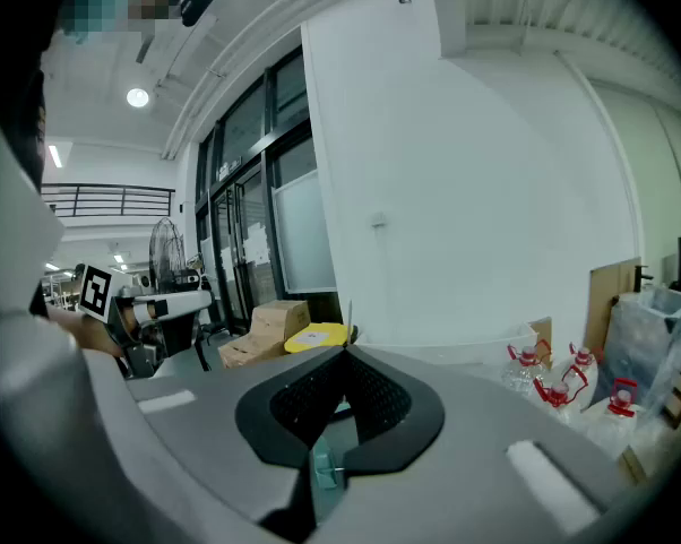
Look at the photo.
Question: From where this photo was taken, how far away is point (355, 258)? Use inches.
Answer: The camera is 44.0 inches from point (355, 258).

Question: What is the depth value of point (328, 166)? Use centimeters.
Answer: Depth: 110.4 centimeters.

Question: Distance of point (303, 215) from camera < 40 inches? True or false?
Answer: false

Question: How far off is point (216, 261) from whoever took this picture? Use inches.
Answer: It's roughly 99.5 inches from the lens.

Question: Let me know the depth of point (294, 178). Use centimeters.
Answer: Close to 170.7 centimeters.

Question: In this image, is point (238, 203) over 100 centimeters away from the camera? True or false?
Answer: true

